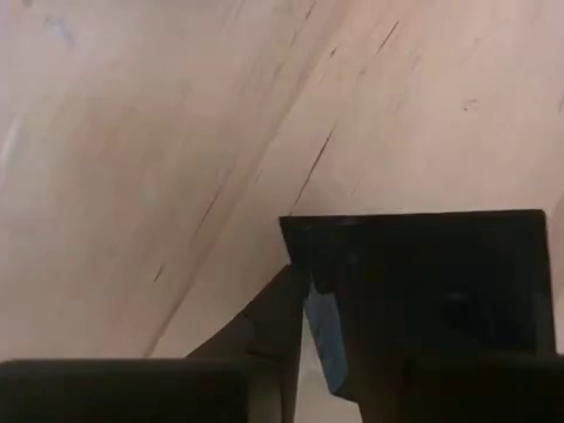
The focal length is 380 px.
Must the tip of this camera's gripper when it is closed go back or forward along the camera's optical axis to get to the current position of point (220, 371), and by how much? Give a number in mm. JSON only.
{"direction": "back", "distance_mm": 74}

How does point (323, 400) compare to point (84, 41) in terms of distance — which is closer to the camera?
point (84, 41)

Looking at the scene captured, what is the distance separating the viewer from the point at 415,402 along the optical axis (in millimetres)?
58

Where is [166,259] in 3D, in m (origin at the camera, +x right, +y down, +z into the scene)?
(-0.031, 0.013, 0.102)

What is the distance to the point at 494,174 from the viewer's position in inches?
5.45

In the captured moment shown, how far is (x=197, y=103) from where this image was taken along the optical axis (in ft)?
0.321

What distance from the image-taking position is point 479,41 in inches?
4.94

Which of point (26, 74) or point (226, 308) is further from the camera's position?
point (226, 308)

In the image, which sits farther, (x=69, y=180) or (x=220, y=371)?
(x=69, y=180)

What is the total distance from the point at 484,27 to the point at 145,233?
4.92 inches

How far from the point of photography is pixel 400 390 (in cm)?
6.4

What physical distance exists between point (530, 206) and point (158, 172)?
0.139 m

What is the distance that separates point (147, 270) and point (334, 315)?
0.168ft

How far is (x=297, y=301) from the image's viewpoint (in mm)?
82

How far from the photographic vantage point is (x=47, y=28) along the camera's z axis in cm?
8.4

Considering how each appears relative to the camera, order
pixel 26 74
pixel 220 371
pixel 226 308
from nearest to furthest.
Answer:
pixel 220 371, pixel 26 74, pixel 226 308

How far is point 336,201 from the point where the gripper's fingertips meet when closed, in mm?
24

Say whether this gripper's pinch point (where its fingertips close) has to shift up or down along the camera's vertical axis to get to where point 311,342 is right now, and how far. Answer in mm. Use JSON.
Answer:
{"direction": "down", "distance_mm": 20}

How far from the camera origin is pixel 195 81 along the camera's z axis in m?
0.097

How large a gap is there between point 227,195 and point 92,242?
3.6 cm

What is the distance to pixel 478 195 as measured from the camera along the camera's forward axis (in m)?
0.137

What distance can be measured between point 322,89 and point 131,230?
0.065 m

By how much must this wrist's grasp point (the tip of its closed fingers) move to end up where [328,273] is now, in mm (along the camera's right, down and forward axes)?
(0, -3, -7)

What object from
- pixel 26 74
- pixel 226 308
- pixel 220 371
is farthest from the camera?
pixel 226 308

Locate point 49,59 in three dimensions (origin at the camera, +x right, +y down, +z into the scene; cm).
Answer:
(-5.1, -3.4, 8.5)

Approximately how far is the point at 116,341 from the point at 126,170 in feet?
0.148

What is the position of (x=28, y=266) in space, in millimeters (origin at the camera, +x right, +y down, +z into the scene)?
(-60, 13, 91)
